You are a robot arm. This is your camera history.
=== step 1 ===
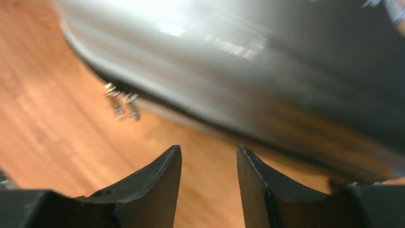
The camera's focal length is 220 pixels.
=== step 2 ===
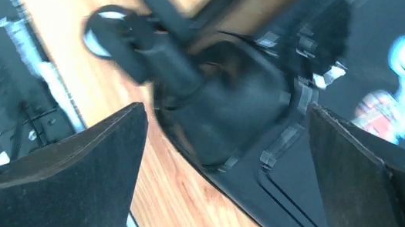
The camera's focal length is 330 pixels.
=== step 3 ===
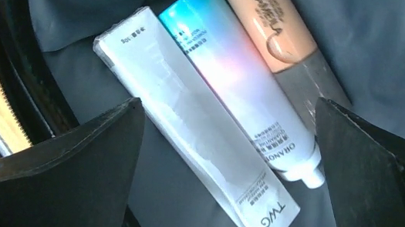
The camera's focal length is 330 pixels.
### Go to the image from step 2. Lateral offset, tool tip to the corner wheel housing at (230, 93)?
0.7 cm right

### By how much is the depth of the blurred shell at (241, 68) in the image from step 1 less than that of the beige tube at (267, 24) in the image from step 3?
2.9 cm

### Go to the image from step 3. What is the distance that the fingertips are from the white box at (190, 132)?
4.7 cm

